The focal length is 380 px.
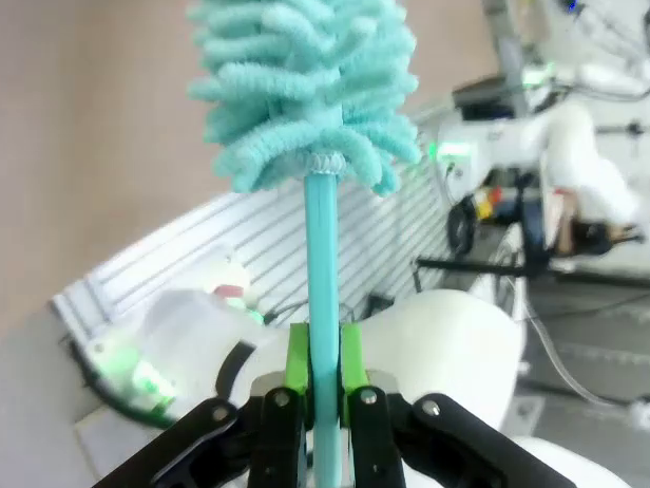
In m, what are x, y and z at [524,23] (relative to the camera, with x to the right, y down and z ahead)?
(1.024, -1.139, 1.555)

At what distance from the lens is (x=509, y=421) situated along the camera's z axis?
86.9 centimetres

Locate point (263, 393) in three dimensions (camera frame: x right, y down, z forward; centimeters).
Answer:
(-1.9, 4.6, 11.2)

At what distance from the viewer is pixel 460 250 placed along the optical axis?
1.050 meters

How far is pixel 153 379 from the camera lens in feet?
1.324

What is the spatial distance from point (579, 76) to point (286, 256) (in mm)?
1722

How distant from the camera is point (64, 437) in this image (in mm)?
988

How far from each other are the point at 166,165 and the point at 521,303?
50.78 inches

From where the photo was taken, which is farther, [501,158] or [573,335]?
[573,335]

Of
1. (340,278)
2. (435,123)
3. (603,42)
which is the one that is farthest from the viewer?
(603,42)

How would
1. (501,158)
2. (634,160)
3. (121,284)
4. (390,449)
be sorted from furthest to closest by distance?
1. (634,160)
2. (501,158)
3. (121,284)
4. (390,449)

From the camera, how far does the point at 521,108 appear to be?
1.681 m

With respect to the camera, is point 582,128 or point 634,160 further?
point 634,160

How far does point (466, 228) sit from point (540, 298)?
275.5 cm

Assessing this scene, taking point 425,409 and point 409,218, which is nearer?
point 425,409

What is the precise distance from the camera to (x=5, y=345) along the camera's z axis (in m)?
0.870

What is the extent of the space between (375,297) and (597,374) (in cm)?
266.3

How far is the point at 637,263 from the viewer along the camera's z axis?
9.332 ft

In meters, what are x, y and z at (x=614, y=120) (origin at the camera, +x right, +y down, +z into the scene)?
(2.323, -1.002, 2.341)

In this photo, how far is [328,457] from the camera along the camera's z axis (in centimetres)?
12.5

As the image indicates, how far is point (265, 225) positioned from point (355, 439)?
1.656 feet

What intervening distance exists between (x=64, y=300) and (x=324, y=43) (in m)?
0.419

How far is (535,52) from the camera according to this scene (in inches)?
72.81
